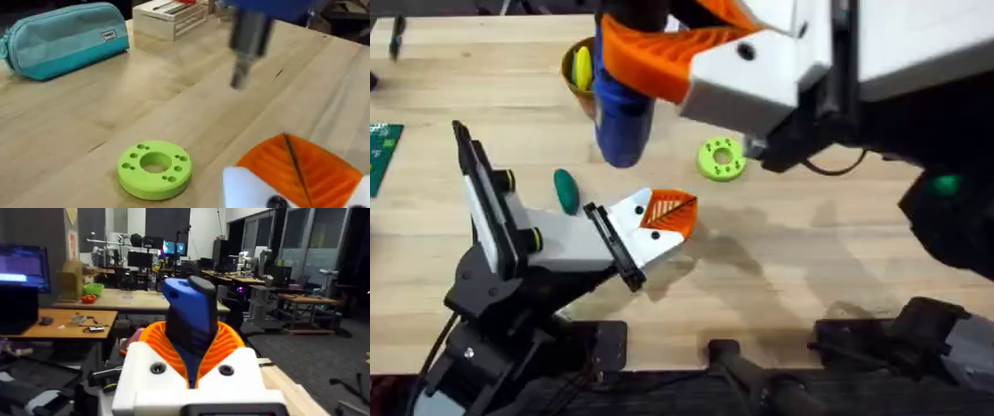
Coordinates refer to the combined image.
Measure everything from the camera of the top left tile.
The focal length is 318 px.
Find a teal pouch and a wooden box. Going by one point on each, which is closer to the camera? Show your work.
Teal pouch: at (62, 40), depth ≈ 53.3 cm
Wooden box: at (171, 15), depth ≈ 68.3 cm
Comparison: 53.3 < 68.3
Closer: teal pouch
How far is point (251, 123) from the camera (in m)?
0.493
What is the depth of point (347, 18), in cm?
145.5
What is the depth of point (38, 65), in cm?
51.1
